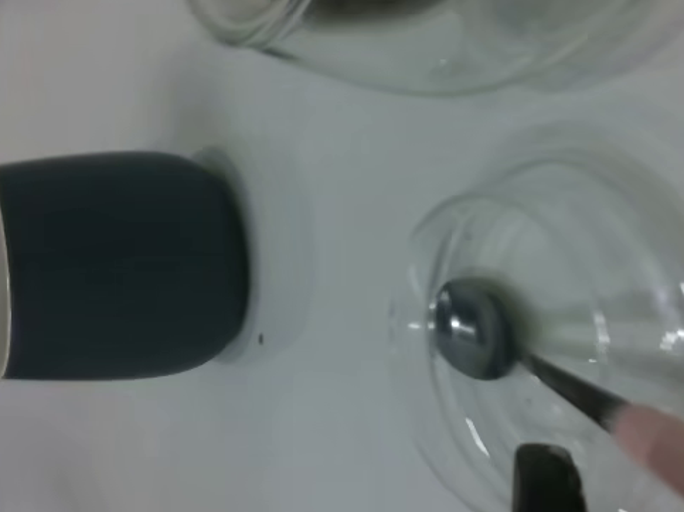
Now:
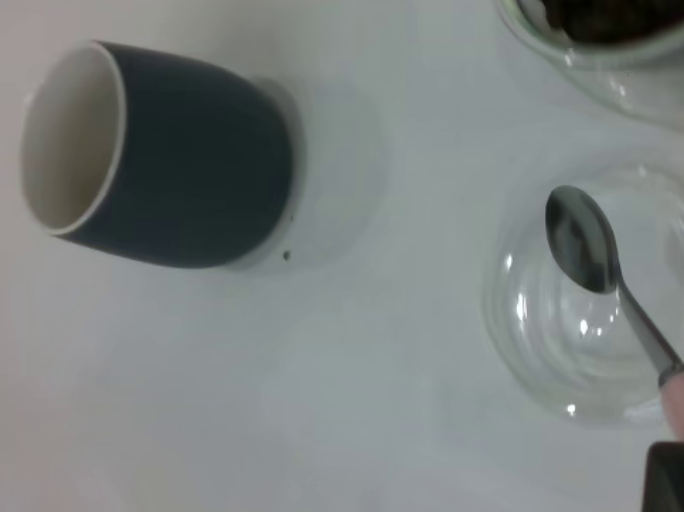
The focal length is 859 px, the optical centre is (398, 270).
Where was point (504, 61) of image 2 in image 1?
[385, 62]
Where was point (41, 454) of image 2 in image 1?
out of view
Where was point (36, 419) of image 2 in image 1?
out of view
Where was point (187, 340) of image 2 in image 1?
[211, 445]
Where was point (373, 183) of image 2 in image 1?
[307, 241]
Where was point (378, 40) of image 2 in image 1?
[282, 74]
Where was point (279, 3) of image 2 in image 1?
[207, 61]
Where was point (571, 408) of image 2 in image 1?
hidden
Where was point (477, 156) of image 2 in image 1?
[384, 186]
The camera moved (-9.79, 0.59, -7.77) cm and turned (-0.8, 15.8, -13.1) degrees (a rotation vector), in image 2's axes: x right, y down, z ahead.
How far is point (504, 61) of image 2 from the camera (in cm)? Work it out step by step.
In image 1: (385, 62)
Lens distortion: small
With the camera's turn undone = (385, 62) rotated by (0.8, -15.8, 13.1) degrees = (195, 16)
Parallax in x = 195 - 504 = -309 px
Pixels from centre = 195 - 398 = -203 px
Depth = (focal length · move right - pixels from centre · move ahead) / parallax = (859 · (-9.79) - (-203) · (-7.77)) / (-309) = (-8409.61 - 1577.31) / (-309) = -9986.92 / (-309) = 32.3 cm
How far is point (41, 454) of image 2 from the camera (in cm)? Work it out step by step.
In image 1: out of view, so can't triangulate
Estimated depth ≈ 51.2 cm
